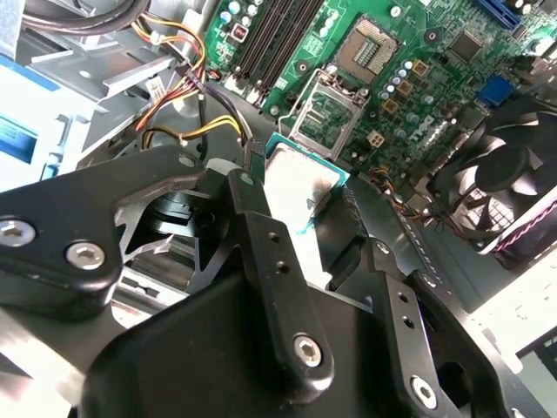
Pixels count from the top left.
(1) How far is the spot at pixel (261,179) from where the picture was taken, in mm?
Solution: It's roughly 119 mm from the lens.
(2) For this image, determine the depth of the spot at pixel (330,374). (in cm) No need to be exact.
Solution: Estimated at 6 cm.
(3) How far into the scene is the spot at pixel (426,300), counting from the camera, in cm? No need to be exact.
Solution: Looks like 11 cm.
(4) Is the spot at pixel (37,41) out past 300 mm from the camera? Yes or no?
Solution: no
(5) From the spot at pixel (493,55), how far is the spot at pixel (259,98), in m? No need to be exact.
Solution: Approximately 0.20 m.
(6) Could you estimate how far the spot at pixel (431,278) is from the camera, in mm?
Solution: Its depth is about 122 mm.
